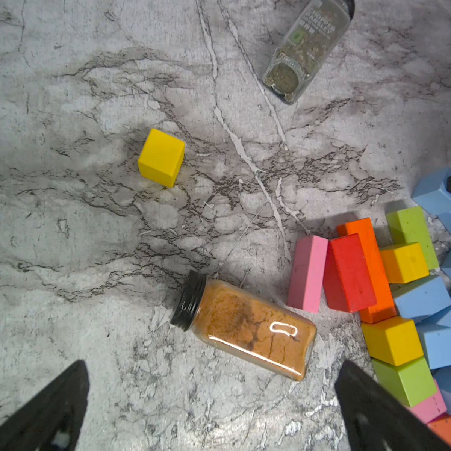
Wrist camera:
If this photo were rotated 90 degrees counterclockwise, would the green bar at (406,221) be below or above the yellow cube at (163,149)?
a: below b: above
b
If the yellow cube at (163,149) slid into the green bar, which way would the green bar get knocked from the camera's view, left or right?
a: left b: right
b
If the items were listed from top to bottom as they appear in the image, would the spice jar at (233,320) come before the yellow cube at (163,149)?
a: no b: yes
a
